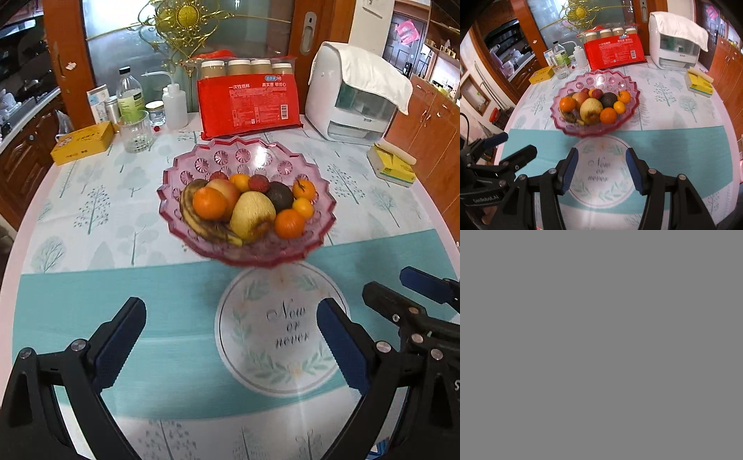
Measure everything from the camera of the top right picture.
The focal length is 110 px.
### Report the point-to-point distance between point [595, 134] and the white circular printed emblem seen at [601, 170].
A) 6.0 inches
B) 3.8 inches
B) 3.8 inches

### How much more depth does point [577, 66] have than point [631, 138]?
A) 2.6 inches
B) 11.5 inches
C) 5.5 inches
B) 11.5 inches

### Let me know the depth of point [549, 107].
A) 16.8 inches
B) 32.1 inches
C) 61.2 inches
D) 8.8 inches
A) 16.8 inches

